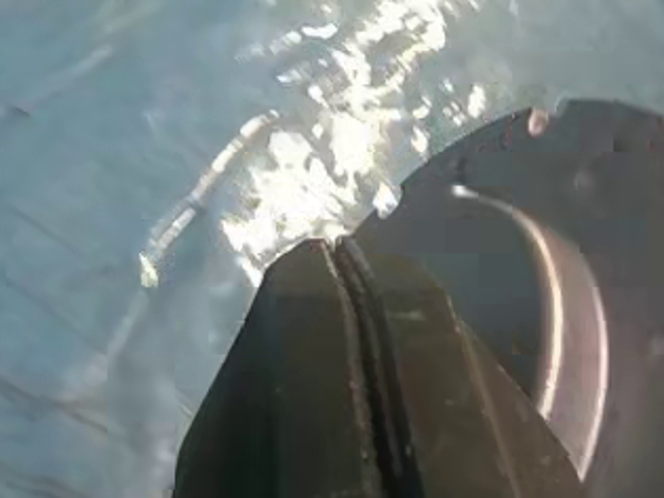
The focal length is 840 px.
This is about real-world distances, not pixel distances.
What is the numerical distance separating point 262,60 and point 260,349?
0.246 m

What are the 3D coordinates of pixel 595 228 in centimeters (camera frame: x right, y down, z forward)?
(3.4, -0.3, 11.3)

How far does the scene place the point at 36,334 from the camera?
0.182m

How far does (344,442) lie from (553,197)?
2.59 inches

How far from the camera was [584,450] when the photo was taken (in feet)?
0.300

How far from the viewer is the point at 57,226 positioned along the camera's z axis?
206 mm

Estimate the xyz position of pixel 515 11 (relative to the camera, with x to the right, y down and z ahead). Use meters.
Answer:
(0.100, -0.131, 0.460)

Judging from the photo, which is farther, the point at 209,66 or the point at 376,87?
the point at 376,87

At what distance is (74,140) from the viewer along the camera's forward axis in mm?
232

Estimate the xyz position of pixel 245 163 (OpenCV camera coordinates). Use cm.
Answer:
(-2.7, -2.7, 25.9)

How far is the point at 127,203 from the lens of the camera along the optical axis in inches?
8.79

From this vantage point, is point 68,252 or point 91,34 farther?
point 91,34

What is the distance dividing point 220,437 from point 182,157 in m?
0.183

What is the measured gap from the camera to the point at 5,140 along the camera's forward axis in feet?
0.719

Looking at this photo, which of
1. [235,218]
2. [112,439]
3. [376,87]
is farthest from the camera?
[376,87]

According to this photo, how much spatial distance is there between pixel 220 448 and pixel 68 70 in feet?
0.682

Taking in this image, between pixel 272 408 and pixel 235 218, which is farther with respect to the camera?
pixel 235 218

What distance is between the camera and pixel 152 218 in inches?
8.81

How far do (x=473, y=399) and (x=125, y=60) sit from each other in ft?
0.744

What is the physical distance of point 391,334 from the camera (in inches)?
2.99

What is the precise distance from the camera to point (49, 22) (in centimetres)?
26.6

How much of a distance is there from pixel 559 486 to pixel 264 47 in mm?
268

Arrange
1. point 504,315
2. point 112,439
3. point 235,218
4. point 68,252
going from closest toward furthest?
point 504,315, point 112,439, point 68,252, point 235,218
